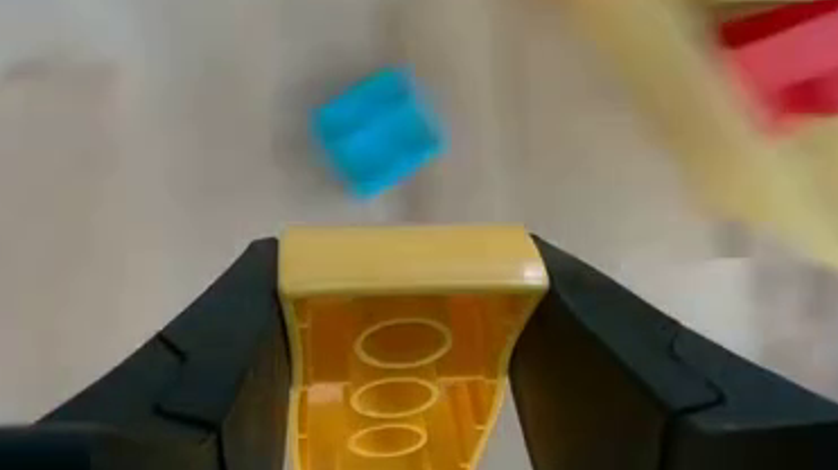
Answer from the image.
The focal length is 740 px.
Query: What's the range from the camera to the yellow block at x=400, y=344?
Result: 0.095 metres
Query: Looking at the blue block at x=378, y=127, how wide is it?
Result: 0.036 metres
Query: What is the true 3D distance from the blue block at x=378, y=127 to the yellow block at x=400, y=344?
Result: 0.141 metres
Query: How far away does the blue block at x=378, y=127 sit from the point where this was shot?
Result: 0.233 metres
